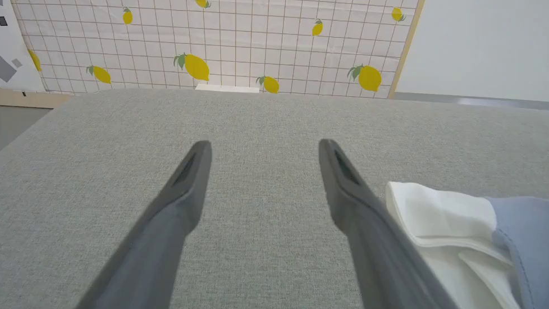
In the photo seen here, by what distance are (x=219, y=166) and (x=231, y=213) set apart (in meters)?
0.061

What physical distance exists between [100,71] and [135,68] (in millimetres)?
132

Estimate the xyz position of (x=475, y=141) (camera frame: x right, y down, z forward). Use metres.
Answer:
(0.251, -0.016, 0.354)

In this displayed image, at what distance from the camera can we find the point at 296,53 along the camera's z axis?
34.75 inches

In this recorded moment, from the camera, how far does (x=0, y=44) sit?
82.2 cm

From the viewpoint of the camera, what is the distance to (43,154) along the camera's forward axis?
0.286 meters

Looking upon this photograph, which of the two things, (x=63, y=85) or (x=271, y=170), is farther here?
(x=63, y=85)

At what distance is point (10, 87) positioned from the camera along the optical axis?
931 mm

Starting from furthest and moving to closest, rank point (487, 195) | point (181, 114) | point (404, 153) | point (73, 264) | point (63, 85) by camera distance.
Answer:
point (63, 85) → point (181, 114) → point (404, 153) → point (487, 195) → point (73, 264)

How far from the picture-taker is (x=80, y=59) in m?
0.870

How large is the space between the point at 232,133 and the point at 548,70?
1.485 meters

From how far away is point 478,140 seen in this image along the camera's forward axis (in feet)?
1.174

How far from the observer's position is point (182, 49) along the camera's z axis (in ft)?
2.827

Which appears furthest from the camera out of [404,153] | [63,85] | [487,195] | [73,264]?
[63,85]

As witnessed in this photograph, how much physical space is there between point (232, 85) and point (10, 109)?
3.044 ft

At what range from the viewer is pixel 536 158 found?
0.335 m

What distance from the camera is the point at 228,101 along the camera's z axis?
0.405m

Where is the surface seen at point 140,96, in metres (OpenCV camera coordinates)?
(-0.209, -0.090, 0.406)

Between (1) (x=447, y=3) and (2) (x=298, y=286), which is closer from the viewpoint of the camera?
(2) (x=298, y=286)

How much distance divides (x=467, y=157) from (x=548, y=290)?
0.530ft

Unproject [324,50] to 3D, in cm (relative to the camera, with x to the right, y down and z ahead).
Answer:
(16.3, -34.2, 88.1)

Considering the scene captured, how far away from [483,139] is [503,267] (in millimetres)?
211

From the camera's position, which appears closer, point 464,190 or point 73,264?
point 73,264
